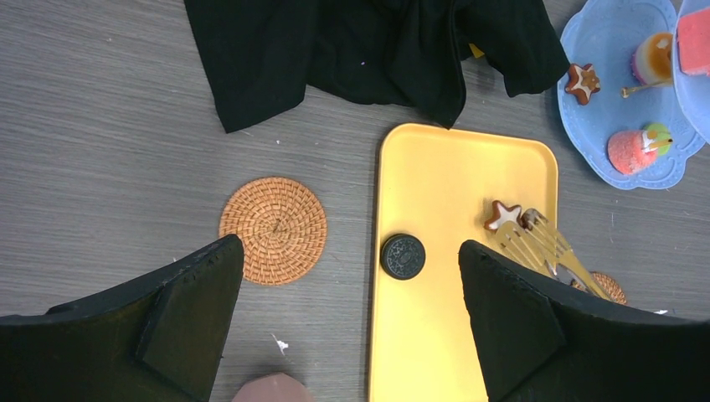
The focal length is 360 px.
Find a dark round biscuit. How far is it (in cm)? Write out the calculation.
Position in the image: (403, 255)
Edge pixels: (403, 234), (403, 280)
Size in the image = 280 - 234 = 46 px
Real size ~ 4.5 cm
Depth = focal length * real size / size in the image = 360 * 4.5 / 46 = 35.2 cm
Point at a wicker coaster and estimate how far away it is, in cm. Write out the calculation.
Position in the image: (273, 229)
Edge pixels: (247, 182), (303, 274)
Size in the image = sqrt((303 - 247)**2 + (274 - 182)**2) = 108 px
Real size ~ 9.8 cm
Depth = focal length * real size / size in the image = 360 * 9.8 / 108 = 32.7 cm
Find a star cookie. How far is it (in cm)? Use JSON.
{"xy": [503, 215], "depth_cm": 39.3}
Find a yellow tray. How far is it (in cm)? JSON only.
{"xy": [434, 335], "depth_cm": 37.6}
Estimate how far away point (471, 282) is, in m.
0.131
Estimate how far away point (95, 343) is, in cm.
6.5
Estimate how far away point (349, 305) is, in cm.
35.3
